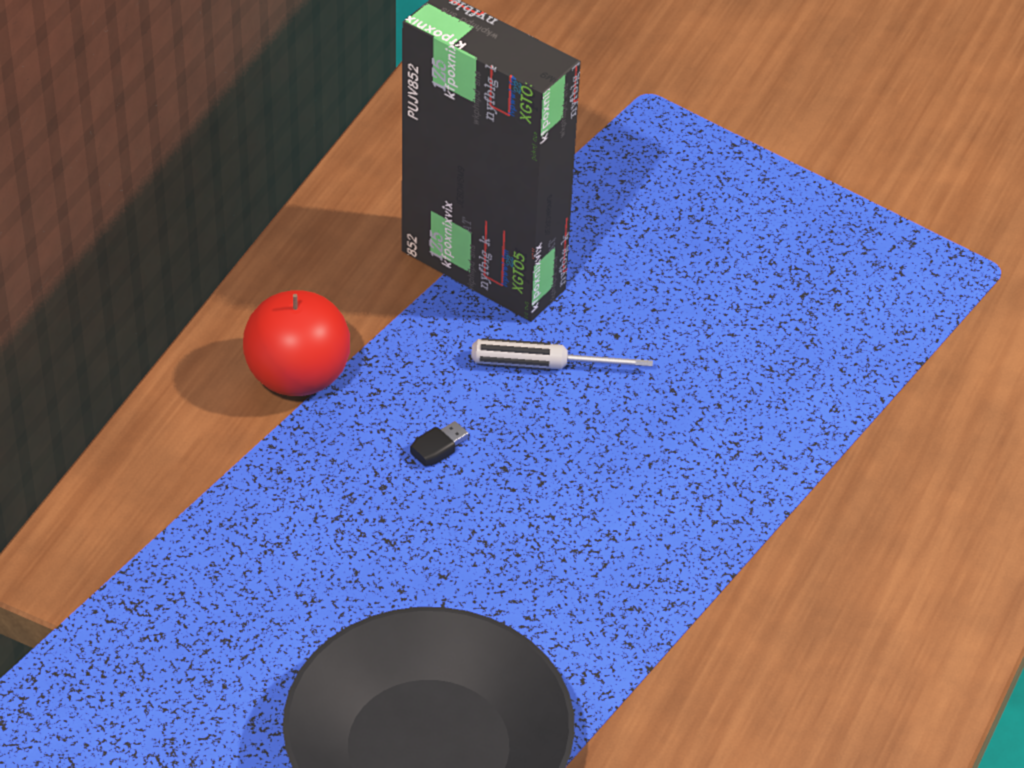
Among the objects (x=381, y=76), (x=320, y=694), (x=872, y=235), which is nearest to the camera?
(x=320, y=694)

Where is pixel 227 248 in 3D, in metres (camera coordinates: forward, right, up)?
(2.327, -0.240, 0.114)

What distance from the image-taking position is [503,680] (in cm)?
143.0

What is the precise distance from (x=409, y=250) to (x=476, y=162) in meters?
0.109

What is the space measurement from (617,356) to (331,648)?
28.3 cm

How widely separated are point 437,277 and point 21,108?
1.373 feet

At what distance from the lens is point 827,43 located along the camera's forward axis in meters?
1.807

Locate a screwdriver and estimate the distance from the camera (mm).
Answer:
(535, 355), 1586 mm

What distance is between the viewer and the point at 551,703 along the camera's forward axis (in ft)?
4.625

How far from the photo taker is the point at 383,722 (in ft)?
4.649

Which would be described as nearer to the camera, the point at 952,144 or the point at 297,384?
the point at 297,384

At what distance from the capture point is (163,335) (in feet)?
7.444

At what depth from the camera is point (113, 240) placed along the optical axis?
212.1 centimetres

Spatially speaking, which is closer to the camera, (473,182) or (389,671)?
(389,671)

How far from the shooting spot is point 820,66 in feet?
5.874

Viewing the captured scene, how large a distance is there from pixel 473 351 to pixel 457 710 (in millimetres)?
250

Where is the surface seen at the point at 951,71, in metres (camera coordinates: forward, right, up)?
(1.791, 0.285, 0.203)

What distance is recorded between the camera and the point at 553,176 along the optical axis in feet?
5.092
